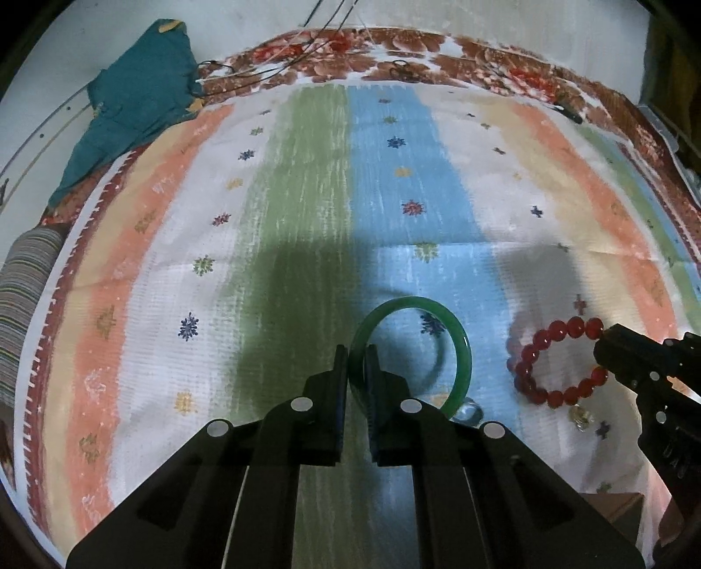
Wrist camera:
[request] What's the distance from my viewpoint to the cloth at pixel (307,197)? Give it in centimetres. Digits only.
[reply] 25.1
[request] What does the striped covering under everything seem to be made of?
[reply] It seems to be made of woven fabric.
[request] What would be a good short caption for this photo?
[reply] Robot grippers holding bangle and bracelet
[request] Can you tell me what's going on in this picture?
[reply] Black gripper jaws hold a green ring upright over a striped cloth, while another black gripper at the right holds a bracelet of red beads.
